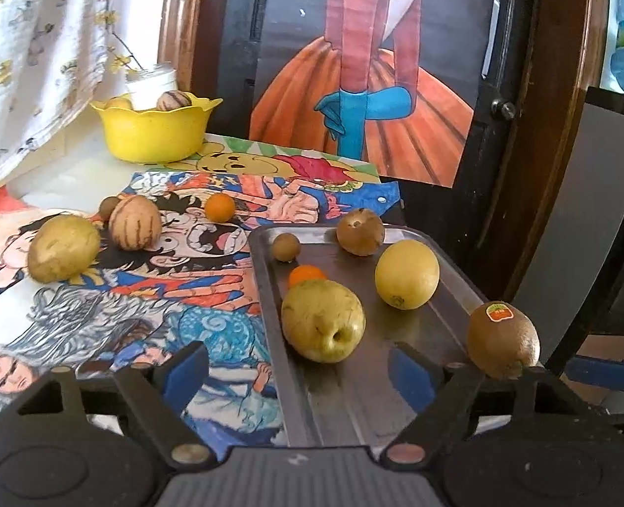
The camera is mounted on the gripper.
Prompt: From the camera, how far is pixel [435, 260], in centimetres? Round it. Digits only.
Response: 29

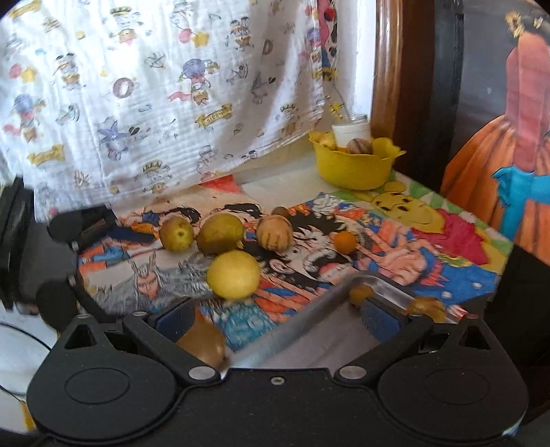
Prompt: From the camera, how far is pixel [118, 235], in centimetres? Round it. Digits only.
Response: 25

